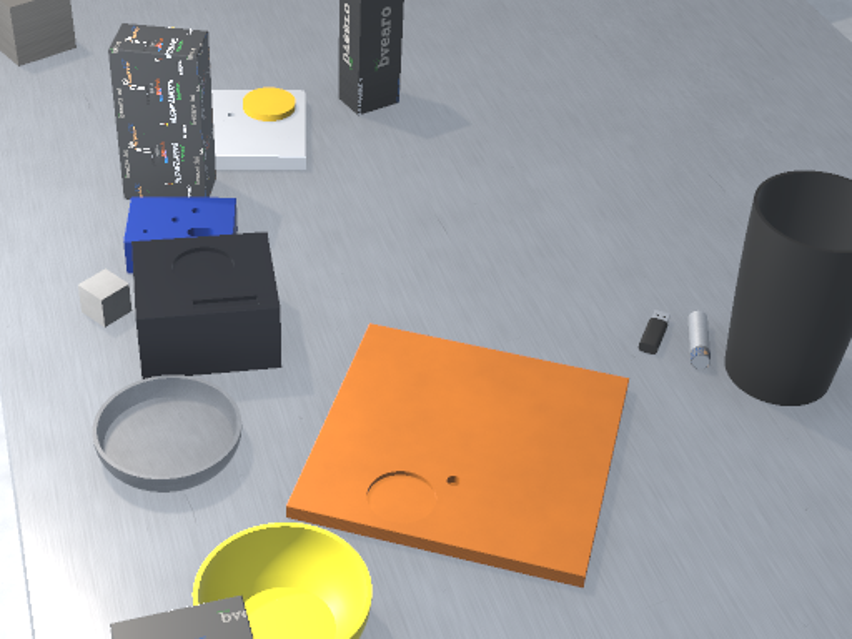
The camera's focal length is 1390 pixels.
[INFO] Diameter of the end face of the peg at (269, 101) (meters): 0.046
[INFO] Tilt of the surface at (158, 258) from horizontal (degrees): 0
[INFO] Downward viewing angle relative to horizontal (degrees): 40
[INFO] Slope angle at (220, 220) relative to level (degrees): 1
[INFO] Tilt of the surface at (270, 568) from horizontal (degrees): 51
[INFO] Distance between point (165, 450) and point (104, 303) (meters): 0.141
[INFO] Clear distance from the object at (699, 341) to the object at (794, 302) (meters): 0.011
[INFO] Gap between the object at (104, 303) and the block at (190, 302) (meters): 0.005
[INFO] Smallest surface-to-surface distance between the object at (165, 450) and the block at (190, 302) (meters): 0.018
